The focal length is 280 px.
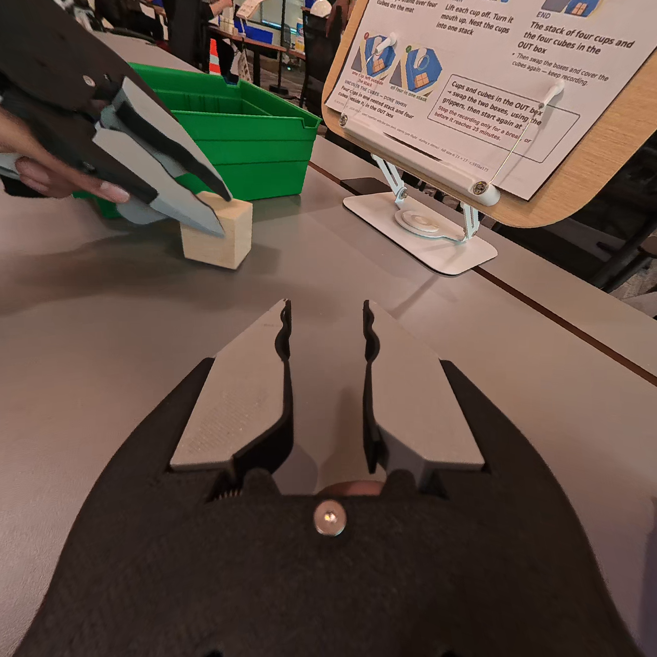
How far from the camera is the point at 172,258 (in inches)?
10.81

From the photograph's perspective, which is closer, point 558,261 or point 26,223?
point 26,223

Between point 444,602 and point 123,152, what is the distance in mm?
251

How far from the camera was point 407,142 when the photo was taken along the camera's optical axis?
30.2cm

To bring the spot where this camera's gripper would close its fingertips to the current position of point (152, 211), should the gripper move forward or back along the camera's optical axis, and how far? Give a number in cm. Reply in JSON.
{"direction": "forward", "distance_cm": 6.4}

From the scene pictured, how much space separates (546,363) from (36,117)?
422 millimetres

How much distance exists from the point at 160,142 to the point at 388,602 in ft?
0.943

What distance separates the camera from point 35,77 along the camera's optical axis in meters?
0.141

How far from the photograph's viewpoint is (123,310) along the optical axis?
22.0 cm

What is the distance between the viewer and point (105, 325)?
207mm

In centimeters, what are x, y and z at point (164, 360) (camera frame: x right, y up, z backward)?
(-11.8, -2.3, -19.8)

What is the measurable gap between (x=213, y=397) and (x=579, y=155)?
12.92 inches

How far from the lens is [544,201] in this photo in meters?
0.247

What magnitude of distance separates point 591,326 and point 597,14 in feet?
0.988

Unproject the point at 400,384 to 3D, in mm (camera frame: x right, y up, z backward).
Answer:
(22, -17, -84)

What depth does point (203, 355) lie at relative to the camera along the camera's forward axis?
0.207 m

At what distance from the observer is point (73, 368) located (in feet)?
0.594

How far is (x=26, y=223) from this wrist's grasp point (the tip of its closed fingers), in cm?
32.3

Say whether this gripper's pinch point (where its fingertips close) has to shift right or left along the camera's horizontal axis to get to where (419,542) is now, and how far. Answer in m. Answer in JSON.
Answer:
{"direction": "right", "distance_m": 0.016}

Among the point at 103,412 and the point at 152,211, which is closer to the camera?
the point at 103,412

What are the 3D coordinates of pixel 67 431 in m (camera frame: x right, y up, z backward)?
(-0.147, -0.058, -0.156)

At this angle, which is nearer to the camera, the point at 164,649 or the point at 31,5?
the point at 164,649

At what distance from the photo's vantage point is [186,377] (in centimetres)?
8.5

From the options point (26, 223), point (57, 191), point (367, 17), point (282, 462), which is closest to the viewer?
point (282, 462)

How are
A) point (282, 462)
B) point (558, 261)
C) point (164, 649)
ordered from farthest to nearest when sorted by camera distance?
point (558, 261)
point (282, 462)
point (164, 649)

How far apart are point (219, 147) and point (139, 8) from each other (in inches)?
248.22

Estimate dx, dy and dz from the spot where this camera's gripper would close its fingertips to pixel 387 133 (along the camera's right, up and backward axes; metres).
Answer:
(0.067, 0.208, -0.162)
